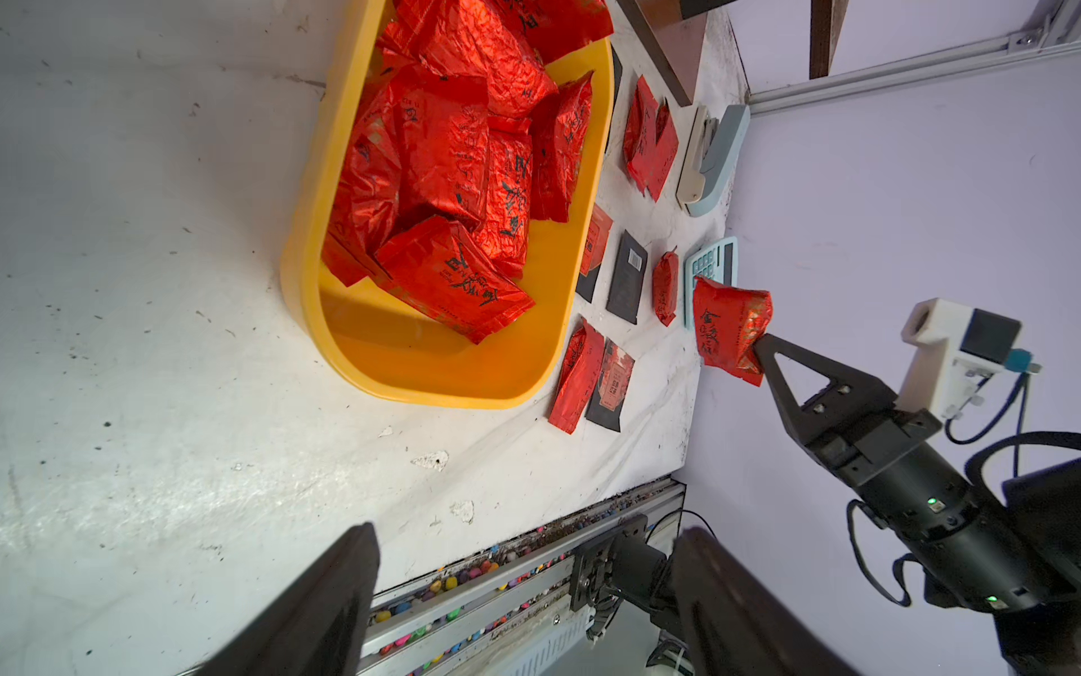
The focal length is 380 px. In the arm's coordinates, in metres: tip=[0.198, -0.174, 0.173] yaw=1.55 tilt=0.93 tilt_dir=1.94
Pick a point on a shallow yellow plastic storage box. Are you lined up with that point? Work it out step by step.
Shallow yellow plastic storage box: at (396, 353)
Going straight down, the gripper lands at: (292, 408)
Error right in the image ≈ 0.054 m
Error up in the image ≈ 0.019 m
Image right, in the arm's axes = (cos(yaw), sin(yaw)) = (cos(1.55), sin(1.55)) = (0.021, 1.000)
Image up, in the arm's axes = (-sin(yaw), cos(yaw)) = (-1.000, 0.021)
Move = error right · image right + error up · image up = 0.054 · (0.021, 1.000) + 0.019 · (-1.000, 0.021) = (-0.018, 0.054) m
Goal = tip + move = (0.198, -0.174) + (-0.018, 0.054) = (0.180, -0.120) m
Length of the move = √((-0.018)² + 0.054²) = 0.057 m
Lined up (within 0.02 m)? 0.057 ≥ 0.02, so no
